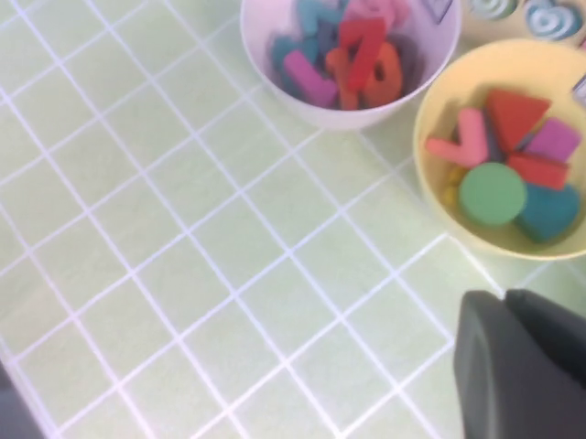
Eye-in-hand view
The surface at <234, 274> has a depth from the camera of 31.5 cm.
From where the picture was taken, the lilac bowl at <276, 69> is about 33.8 cm away.
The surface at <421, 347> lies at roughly 29.6 cm from the camera.
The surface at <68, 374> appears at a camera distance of 30.4 cm.
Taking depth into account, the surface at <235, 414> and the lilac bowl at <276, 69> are 20.2 cm apart.
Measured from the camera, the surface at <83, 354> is 30.7 cm away.
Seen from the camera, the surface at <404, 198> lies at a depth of 32.1 cm.
